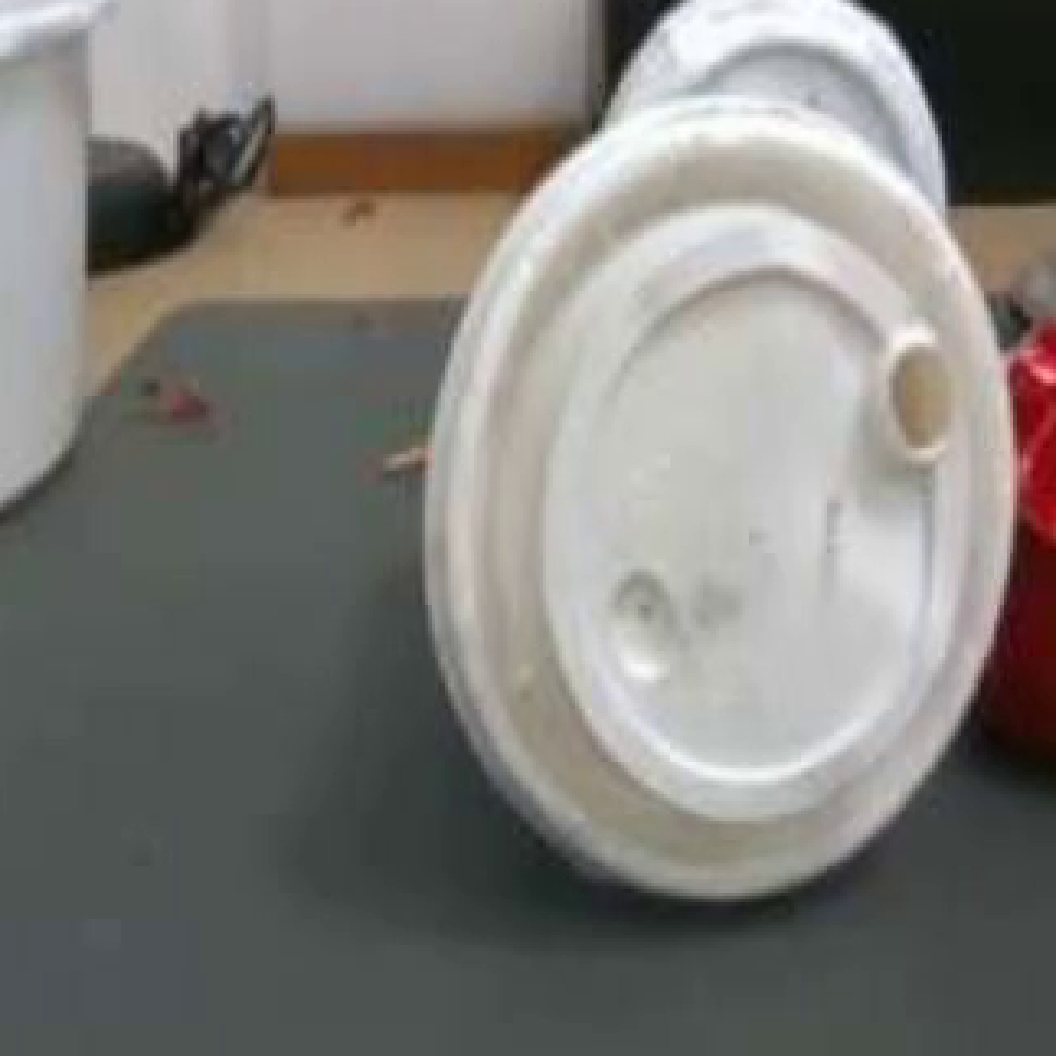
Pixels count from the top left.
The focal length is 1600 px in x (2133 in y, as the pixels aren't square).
In camera coordinates, the white lid at [724, 413] has a depth of 22 cm.
The white lid at [724, 413] is roughly 9 cm across.
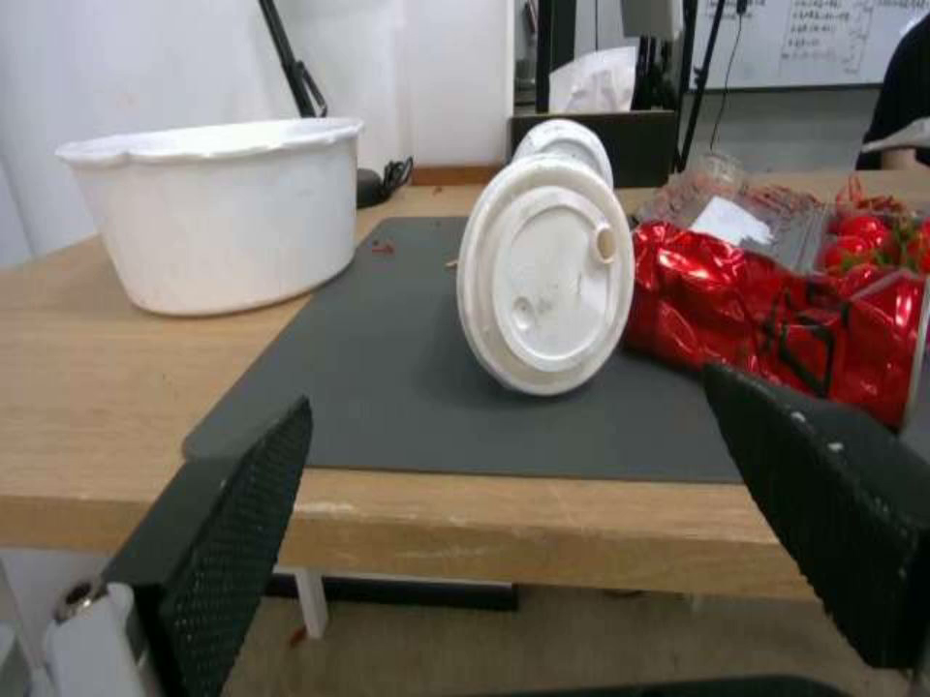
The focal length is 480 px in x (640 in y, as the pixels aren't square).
In camera coordinates, the large white bowl at [221, 219] has a depth of 32 cm.
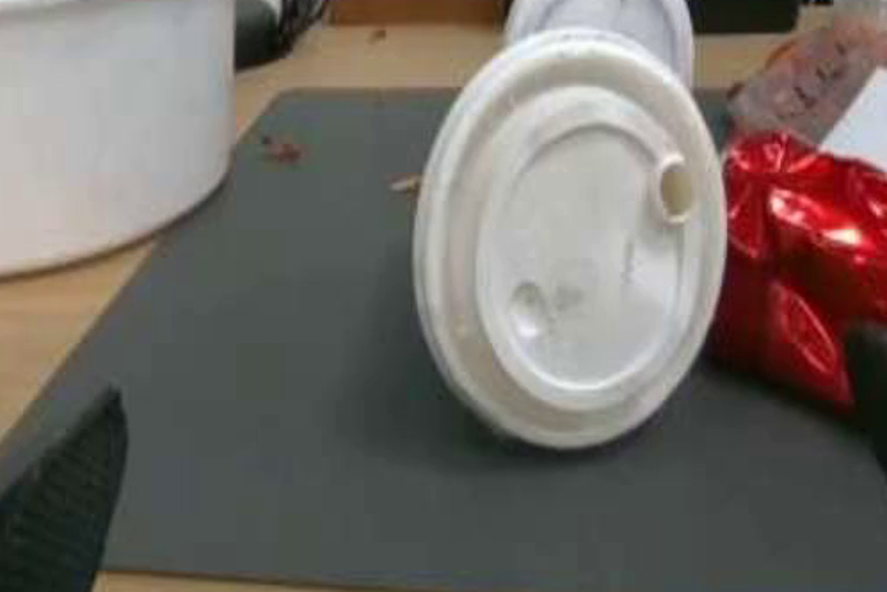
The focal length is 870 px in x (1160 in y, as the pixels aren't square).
In camera coordinates, the large white bowl at [7, 98] has a depth of 34 cm.
